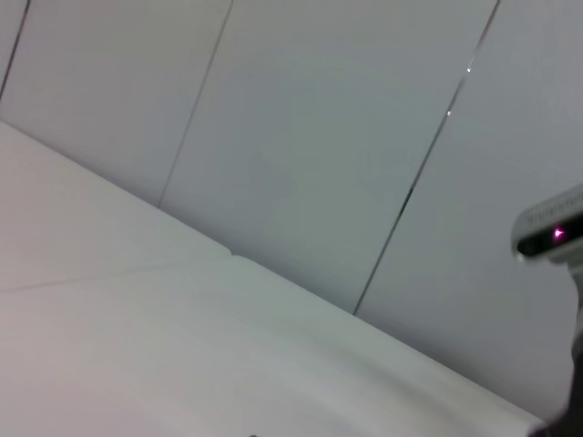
viewer distance to the point at x=262, y=360 (centimetres): 55.8
the point at x=152, y=358 observed depth (centimetres): 47.7
shallower of the point at x=512, y=274 and the point at x=238, y=92: point at x=512, y=274
depth reading for the point at x=260, y=65 (centimetres): 90.8
camera-to-point at x=478, y=416 distance (centimetres): 65.8
camera-to-point at x=272, y=167 distance (centimetres): 90.9
